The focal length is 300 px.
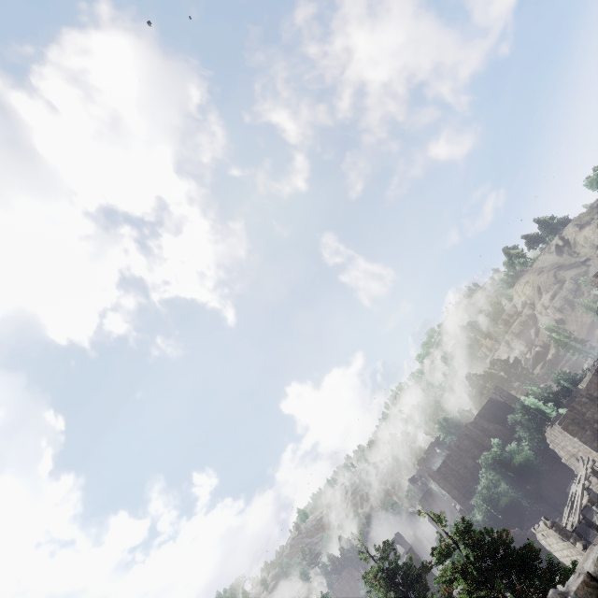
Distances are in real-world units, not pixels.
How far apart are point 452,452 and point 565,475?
14095 millimetres

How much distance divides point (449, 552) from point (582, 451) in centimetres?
2423

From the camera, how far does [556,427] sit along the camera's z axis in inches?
1094

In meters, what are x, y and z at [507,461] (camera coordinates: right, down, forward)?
(26.39, 20.48, 37.78)

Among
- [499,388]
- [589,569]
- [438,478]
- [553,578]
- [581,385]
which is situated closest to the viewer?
[589,569]

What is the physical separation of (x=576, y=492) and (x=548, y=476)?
25.7 metres

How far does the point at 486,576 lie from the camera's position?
11.2m

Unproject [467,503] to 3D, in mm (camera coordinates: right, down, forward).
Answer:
(24572, 29745, 43562)

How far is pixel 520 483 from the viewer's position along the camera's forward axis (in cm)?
3666

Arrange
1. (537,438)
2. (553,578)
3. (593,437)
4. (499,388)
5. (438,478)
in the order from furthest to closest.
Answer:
1. (499,388)
2. (438,478)
3. (537,438)
4. (593,437)
5. (553,578)

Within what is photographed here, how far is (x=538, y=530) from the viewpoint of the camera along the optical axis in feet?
68.2

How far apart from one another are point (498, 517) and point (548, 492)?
12.7 meters

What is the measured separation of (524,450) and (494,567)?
34.6 metres

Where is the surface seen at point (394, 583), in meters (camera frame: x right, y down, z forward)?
(5.90, 17.53, 18.42)

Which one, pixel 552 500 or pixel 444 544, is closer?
pixel 444 544

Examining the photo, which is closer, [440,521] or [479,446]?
[440,521]

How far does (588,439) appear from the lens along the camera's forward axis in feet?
85.2

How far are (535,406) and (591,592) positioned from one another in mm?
43876

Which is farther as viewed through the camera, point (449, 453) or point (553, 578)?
point (449, 453)

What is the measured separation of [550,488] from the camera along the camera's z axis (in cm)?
4134

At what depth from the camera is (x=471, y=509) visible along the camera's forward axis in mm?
43031

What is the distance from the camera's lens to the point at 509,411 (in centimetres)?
5550

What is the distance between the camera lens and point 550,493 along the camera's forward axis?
41062 millimetres
